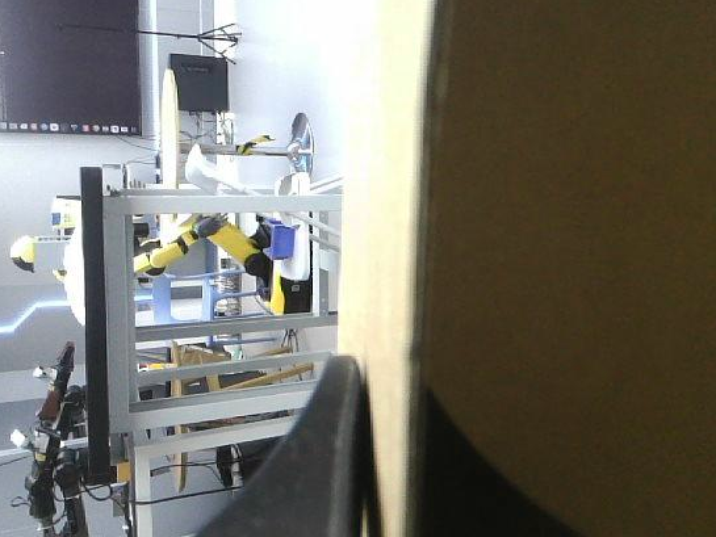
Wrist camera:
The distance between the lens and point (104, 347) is 1.72m.
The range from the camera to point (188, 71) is 5.25m.
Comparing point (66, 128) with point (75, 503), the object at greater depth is point (66, 128).
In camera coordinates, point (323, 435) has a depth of 0.09m.
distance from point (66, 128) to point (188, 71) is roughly 1.06m
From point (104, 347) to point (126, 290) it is 0.16m.
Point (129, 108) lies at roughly 5.33m from the camera.
